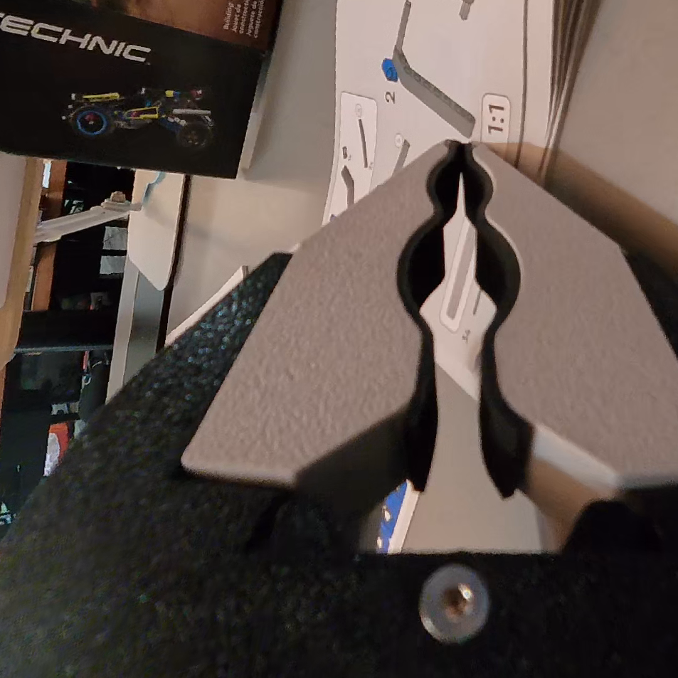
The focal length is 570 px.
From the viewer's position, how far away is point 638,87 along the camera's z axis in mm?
99

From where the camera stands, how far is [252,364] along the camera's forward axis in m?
0.084

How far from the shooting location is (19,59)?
0.792ft

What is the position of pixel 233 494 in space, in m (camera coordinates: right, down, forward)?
(-0.010, 0.015, 0.072)

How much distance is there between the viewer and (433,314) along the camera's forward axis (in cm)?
16.4

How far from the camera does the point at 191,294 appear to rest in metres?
0.385

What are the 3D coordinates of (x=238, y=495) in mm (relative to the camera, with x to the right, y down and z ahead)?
(-10, 15, 71)

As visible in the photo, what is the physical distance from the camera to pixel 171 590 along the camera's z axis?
6.4 cm

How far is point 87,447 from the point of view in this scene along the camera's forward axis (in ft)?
0.258

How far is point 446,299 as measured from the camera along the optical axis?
0.159 metres

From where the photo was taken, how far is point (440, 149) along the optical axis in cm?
11.9
